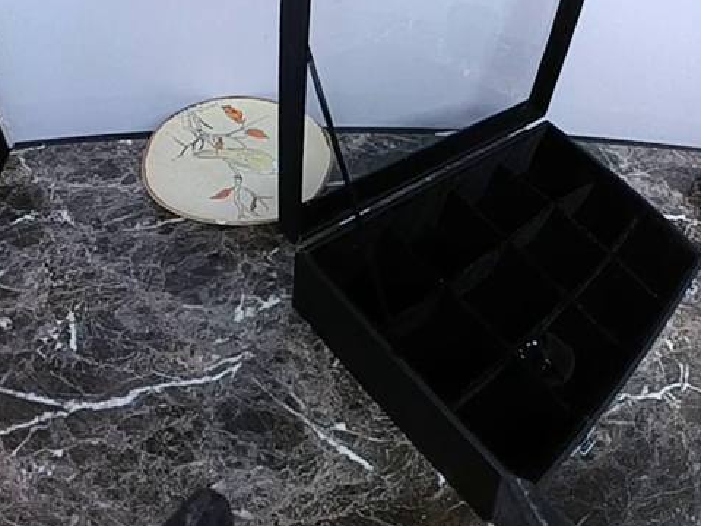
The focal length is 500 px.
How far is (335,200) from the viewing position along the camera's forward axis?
15.23 inches

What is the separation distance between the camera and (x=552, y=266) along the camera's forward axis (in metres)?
0.487

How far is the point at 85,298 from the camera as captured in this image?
404 mm

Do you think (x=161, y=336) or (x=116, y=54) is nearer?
(x=161, y=336)

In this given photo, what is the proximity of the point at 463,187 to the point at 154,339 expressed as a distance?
0.320 meters

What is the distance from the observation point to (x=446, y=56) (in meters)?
0.468

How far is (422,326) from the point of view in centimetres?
40.4

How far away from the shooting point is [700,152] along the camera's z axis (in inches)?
29.70

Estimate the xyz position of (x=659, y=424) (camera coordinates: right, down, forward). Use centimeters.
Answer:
(29.6, 15.8, 40.2)

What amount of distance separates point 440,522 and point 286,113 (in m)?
0.307

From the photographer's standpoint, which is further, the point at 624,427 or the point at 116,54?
the point at 116,54

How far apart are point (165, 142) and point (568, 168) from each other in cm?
45.0

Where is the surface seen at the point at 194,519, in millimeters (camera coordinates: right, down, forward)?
(-27, 44, 76)

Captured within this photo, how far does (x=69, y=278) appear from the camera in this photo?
1.358 ft

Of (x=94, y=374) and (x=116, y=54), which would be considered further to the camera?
(x=116, y=54)

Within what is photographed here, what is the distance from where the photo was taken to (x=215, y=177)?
0.499 metres

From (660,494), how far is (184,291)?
1.533 feet
